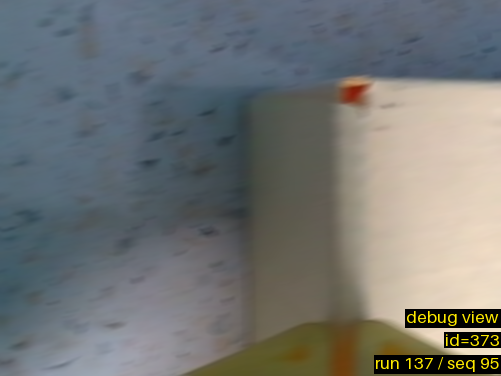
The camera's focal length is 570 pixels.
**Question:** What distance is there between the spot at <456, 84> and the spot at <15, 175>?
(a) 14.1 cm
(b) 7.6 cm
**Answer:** b

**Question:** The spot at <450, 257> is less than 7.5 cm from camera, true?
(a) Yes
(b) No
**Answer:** b

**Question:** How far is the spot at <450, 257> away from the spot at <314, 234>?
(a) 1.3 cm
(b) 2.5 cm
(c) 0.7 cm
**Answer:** b

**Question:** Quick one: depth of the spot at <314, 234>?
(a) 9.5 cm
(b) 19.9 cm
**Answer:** a

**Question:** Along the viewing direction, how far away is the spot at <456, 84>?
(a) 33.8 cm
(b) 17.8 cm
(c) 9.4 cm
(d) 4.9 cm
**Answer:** c

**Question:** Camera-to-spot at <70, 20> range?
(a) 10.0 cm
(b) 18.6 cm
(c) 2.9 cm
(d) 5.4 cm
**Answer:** a

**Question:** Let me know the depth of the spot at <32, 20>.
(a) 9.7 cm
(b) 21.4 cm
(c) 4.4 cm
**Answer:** a

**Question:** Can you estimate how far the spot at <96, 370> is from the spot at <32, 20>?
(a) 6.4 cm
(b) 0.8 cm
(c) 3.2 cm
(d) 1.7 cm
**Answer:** a

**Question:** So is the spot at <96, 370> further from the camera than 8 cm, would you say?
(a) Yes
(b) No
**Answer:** a

